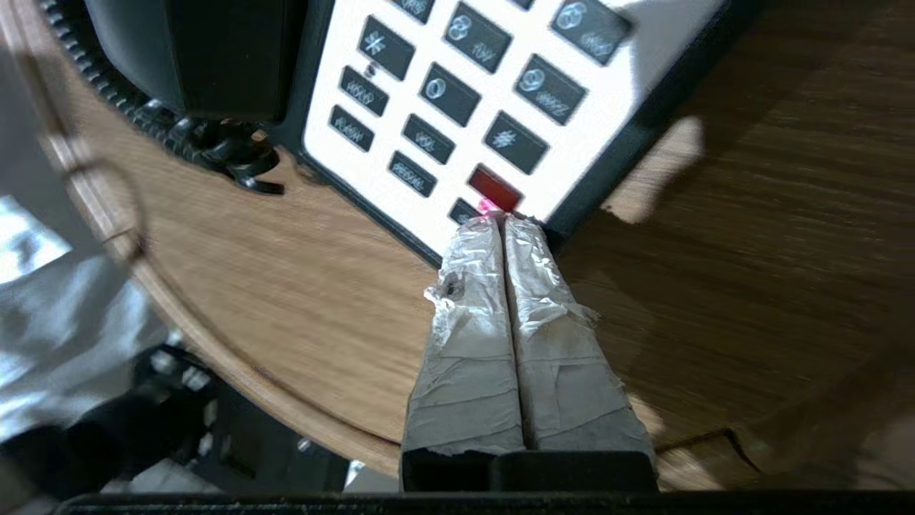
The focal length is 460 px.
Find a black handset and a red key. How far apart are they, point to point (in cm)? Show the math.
Black handset: pixel (193, 53), depth ≈ 11.4 cm
Red key: pixel (494, 188), depth ≈ 12.0 cm
Difference across the image ≈ 8.3 cm
Depth difference = 12.0 - 11.4 = 0.6 cm
Total distance = sqrt(difference across the image^2 + depth difference^2) = sqrt(8.3^2 + 0.6^2) = 8.3 cm
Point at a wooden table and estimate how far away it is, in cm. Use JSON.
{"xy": [714, 251], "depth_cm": 13.4}
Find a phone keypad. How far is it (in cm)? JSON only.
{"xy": [464, 107], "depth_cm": 11.1}
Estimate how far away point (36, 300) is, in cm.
53.5
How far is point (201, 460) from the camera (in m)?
0.548
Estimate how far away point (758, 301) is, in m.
0.135
